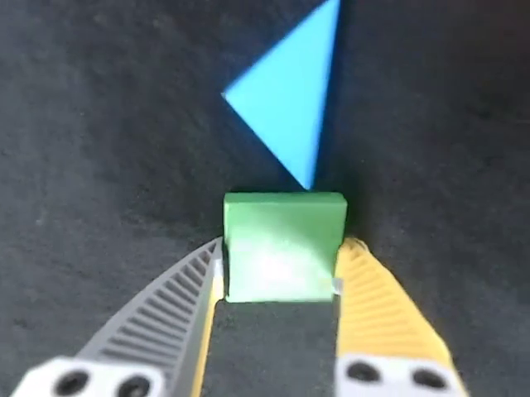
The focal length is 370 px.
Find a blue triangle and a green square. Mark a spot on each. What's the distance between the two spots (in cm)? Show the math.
Blue triangle: pixel (278, 97), depth ~ 11.1 cm
Green square: pixel (282, 236), depth ~ 11.8 cm
Difference in the image plane ~ 4.2 cm
Depth difference = 11.8 - 11.1 = 0.7 cm
Distance = sqrt(difference in the image plane**2 + depth difference**2) = sqrt(4.2**2 + 0.7**2) = 4.3 cm
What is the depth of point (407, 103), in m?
0.108
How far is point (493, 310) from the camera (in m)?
0.138
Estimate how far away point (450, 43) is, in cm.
10.0
